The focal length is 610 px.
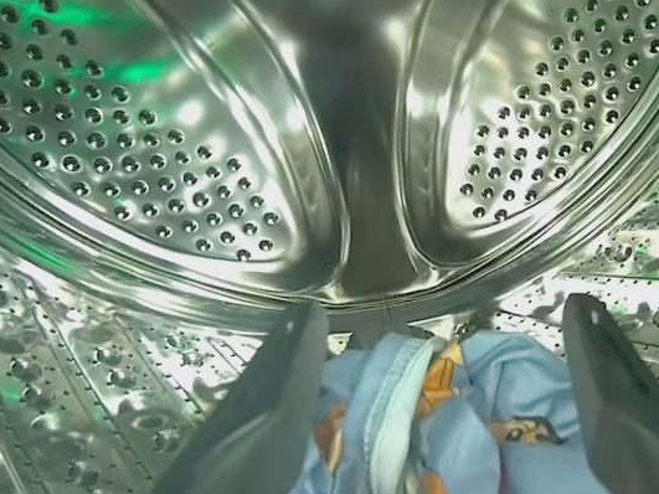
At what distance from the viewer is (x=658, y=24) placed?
0.954 feet

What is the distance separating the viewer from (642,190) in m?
0.323

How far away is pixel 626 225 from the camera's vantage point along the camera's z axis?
0.329 metres

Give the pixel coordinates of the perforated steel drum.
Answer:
(103,82)

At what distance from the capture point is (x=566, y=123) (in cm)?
32.5

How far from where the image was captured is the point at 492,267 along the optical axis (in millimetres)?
367
